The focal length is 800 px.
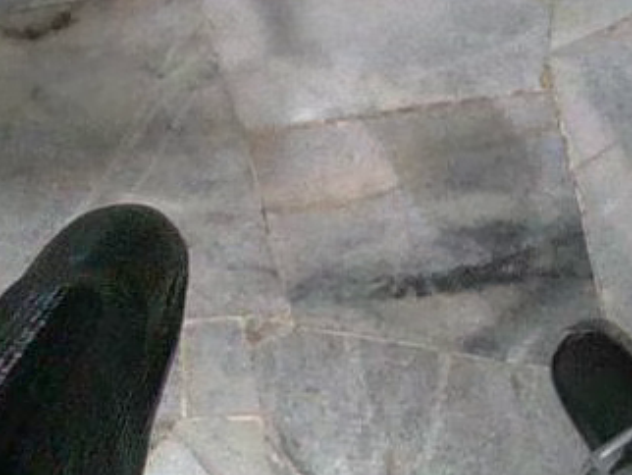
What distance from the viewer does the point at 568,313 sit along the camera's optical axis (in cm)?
63.1

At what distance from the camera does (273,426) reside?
703 mm

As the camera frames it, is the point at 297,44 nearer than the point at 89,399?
No

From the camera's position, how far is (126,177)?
746mm

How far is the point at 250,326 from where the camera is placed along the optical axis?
710mm

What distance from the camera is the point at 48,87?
771mm

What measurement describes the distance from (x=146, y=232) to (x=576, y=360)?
56.8cm

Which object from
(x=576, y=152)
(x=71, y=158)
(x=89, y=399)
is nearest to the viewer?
(x=89, y=399)

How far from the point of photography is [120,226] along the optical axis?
0.310 ft

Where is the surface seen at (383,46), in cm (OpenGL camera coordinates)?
(5.8, 16.4, -67.2)

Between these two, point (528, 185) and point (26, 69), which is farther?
point (26, 69)

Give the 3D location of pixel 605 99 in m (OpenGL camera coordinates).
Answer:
(0.235, 0.112, -0.622)

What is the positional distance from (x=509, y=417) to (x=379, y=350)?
4.76 inches

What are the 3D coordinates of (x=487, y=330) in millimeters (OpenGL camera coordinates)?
(142, -78, -649)

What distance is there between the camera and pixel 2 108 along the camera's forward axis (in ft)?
2.58

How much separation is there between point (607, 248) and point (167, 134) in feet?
1.31

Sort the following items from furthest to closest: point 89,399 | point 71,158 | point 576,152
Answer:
point 71,158, point 576,152, point 89,399

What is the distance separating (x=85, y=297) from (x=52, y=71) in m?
0.75

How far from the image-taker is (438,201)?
2.165 feet

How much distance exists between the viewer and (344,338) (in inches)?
26.93

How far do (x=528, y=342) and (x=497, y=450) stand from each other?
0.306 feet

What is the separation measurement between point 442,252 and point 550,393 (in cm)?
14.5
